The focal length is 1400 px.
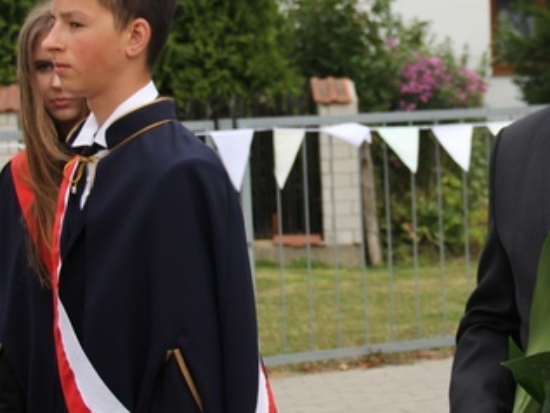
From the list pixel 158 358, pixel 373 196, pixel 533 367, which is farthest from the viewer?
pixel 373 196

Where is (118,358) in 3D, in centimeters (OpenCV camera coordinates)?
(-35, 35, 328)

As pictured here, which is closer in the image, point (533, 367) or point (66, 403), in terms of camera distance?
point (533, 367)

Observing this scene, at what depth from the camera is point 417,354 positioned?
961cm

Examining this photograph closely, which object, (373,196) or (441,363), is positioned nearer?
(441,363)

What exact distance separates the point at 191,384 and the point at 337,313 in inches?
241

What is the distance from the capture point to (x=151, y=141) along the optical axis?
3.44 m

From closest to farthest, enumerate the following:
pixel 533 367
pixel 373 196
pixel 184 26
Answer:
1. pixel 533 367
2. pixel 373 196
3. pixel 184 26

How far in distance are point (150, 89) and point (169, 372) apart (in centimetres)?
78

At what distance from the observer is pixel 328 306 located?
10.4 meters

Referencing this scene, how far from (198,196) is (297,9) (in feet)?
46.6

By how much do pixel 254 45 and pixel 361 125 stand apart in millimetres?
6105

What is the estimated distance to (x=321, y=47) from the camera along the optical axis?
55.6ft

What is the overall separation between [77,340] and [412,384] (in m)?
5.52

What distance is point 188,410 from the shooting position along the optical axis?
3.20 metres

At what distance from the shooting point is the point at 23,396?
12.4 feet

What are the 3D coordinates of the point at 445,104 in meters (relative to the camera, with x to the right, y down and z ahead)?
(2.11, -1.26, 17.26)

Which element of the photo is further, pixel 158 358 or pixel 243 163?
pixel 243 163

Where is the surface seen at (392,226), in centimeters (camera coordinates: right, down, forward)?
(110, 19, 1309)

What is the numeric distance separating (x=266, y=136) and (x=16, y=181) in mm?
8177

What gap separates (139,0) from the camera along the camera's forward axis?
3.54 meters

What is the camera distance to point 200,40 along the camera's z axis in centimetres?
1471

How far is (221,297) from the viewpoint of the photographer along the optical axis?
3324 millimetres
